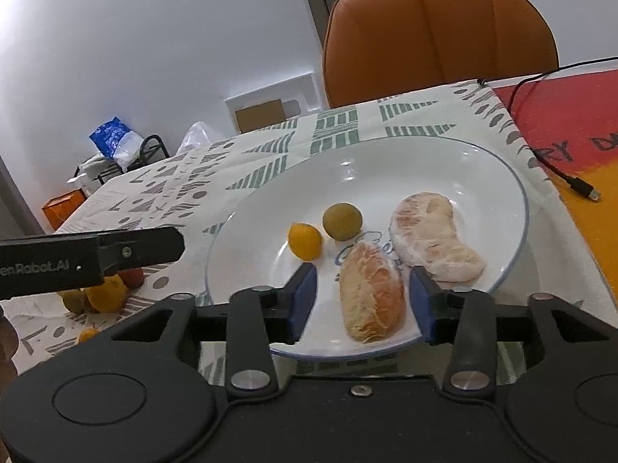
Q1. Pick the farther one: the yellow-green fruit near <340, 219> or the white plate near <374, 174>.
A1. The more distant is the white plate.

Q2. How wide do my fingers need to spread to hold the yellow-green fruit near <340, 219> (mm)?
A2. Roughly 28mm.

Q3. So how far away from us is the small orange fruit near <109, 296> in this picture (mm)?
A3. 256mm, roughly.

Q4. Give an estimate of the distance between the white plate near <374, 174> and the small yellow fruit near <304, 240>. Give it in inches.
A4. Roughly 3.4in in a straight line.

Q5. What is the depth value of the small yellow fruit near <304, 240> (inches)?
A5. Maybe 9.9in.

